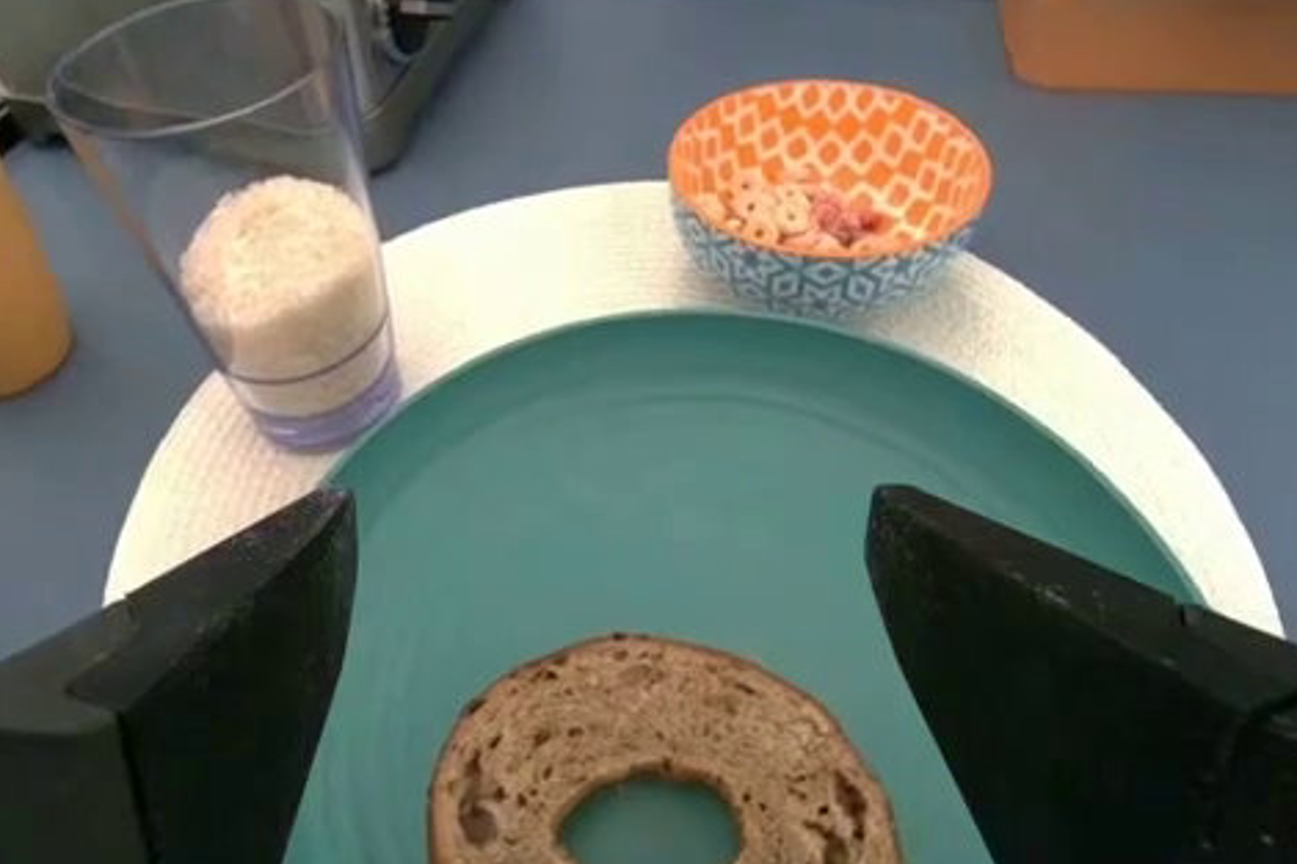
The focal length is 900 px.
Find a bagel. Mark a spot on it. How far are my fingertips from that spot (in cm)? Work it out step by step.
Where the fingertips would meet: pixel (608, 540), depth ~ 11.0 cm
Bagel: pixel (663, 760), depth ~ 22.4 cm
Ahead = object depth - fingertip depth = 22.4 - 11.0 = 11.4 cm
Right of the fingertips ~ 2.5 cm
Down from the fingertips ~ 7.6 cm
Straight-line distance = sqrt(ahead**2 + right**2 + down**2) = sqrt(11.4**2 + 2.5**2 + 7.6**2) = 13.9 cm
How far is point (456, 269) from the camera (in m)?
0.413
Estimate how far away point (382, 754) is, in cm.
25.1
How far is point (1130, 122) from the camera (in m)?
0.451
